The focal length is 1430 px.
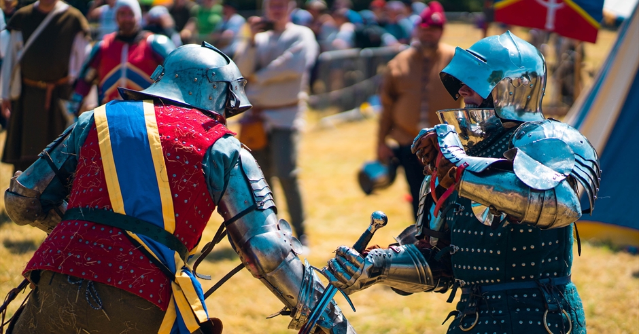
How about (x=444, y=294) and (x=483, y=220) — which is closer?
(x=483, y=220)

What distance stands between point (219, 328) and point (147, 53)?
6.27 m

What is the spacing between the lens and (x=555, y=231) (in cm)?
557

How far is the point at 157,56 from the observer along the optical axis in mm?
11992

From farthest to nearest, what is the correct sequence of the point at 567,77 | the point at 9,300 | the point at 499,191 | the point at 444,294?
the point at 567,77 > the point at 444,294 > the point at 9,300 > the point at 499,191

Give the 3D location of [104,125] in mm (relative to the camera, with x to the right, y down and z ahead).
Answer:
(-866, -168, 5742)

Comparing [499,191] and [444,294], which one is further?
[444,294]

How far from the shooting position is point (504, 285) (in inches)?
219

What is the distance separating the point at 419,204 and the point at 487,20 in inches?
291

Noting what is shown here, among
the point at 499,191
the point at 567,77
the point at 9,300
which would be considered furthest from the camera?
the point at 567,77

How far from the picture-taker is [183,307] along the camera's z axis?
561 cm

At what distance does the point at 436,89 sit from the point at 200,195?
6632 millimetres

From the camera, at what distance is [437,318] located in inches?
413

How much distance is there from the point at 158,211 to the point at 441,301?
5.91 metres

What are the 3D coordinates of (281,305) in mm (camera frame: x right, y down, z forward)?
(-296, 1072, 11000)

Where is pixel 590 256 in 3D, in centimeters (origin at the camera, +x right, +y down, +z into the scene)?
(246, 82, 1297)

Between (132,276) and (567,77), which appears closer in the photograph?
(132,276)

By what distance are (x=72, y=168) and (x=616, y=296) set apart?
6.18m

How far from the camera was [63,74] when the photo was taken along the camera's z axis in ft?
42.9

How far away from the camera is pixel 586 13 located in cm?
1240

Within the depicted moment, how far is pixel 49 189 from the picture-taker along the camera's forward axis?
20.2ft

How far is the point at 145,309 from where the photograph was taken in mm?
5559

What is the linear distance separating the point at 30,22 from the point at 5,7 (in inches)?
33.3
